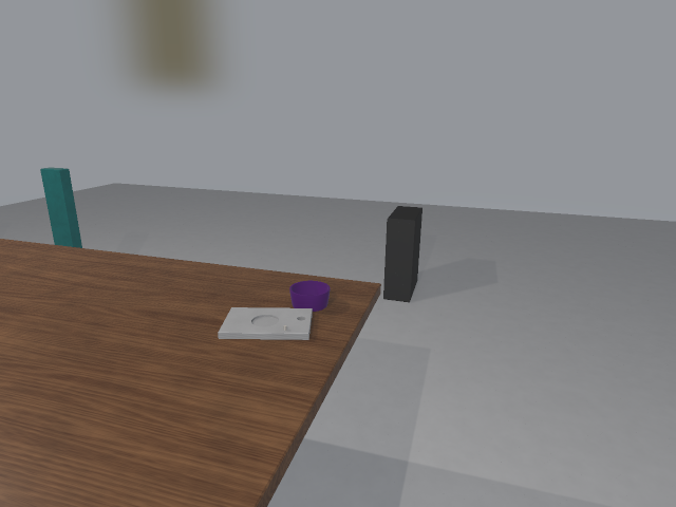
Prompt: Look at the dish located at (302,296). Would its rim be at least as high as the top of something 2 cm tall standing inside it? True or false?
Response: True.

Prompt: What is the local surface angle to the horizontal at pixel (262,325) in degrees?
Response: 6°.

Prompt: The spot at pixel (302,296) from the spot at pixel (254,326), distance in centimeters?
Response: 13 cm.

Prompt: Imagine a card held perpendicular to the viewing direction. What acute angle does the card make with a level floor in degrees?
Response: 72°.

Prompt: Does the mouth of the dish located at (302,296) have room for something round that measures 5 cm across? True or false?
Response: True.

